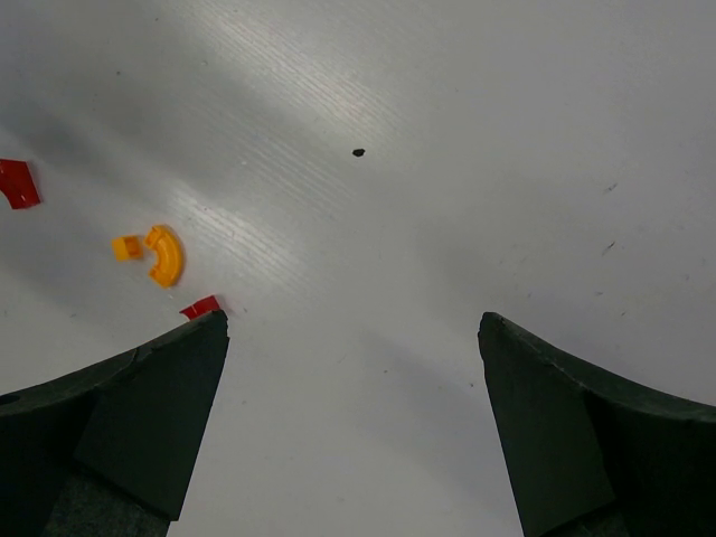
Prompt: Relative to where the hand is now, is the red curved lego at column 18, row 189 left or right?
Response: left

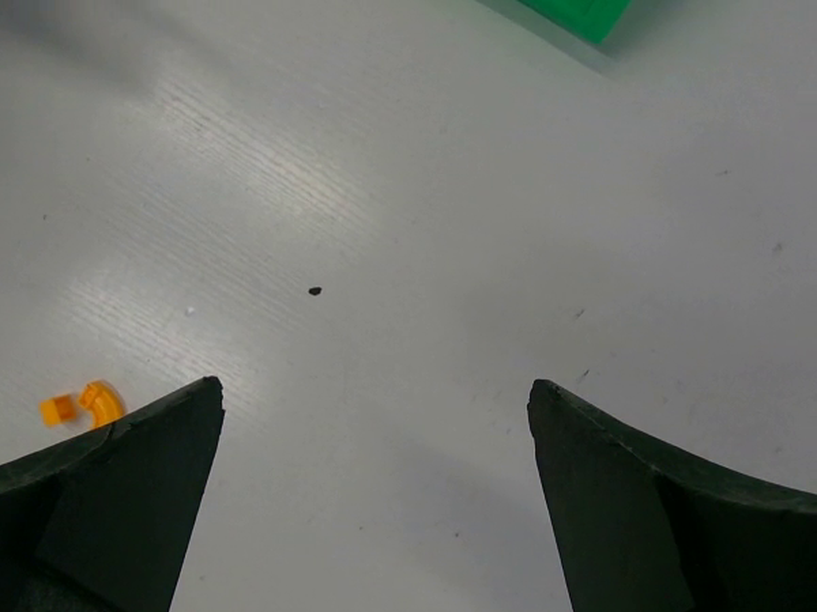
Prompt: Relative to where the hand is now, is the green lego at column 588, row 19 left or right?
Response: right

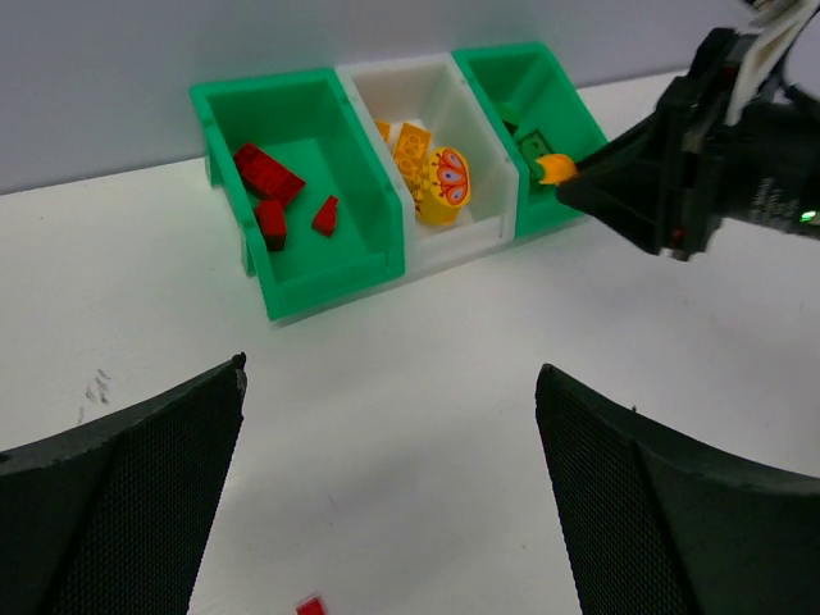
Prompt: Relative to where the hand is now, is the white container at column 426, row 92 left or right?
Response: right

